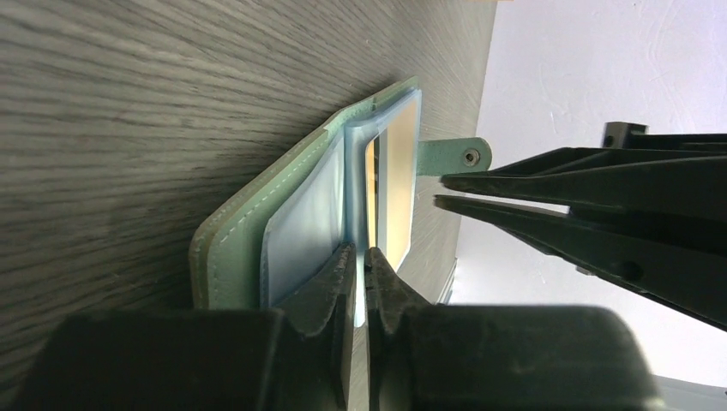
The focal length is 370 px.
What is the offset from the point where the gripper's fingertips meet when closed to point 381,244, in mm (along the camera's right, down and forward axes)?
(10, -2, 12)

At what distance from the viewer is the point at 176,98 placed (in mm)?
65

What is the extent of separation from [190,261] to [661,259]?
15.3 centimetres

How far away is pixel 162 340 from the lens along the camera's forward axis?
0.032 metres

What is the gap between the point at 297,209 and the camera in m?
0.098

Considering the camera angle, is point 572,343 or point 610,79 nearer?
point 572,343

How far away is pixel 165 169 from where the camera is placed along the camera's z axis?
0.066 m

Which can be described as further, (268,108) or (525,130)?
(525,130)

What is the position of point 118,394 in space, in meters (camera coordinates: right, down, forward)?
(-0.020, 0.015, 0.030)

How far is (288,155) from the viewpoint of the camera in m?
0.099

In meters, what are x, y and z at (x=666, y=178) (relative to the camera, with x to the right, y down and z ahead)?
(0.107, -0.010, 0.129)

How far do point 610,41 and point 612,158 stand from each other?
23.50 inches

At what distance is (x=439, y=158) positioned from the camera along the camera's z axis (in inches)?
7.72

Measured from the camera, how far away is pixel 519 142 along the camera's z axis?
2.232 ft

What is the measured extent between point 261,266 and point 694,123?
0.763m

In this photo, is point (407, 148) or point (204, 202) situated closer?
point (204, 202)

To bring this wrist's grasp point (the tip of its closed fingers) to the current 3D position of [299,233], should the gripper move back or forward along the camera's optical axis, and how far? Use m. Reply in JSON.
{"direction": "back", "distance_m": 0.048}

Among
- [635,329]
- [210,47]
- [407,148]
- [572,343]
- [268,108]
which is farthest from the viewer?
[635,329]

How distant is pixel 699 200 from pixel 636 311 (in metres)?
0.673

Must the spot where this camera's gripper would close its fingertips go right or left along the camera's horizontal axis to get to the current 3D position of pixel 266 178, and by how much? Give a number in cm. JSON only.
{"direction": "left", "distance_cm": 2.1}

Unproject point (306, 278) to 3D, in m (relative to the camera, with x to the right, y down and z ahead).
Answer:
(-0.016, 0.020, 0.107)

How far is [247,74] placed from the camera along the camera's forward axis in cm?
8.2

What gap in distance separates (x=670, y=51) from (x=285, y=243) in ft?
2.474

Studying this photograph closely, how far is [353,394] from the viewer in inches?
8.10

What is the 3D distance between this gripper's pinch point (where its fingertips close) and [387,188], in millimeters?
30

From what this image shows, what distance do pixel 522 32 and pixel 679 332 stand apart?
1.940 feet

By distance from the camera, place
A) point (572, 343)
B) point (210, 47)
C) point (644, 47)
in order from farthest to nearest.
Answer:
point (644, 47)
point (210, 47)
point (572, 343)
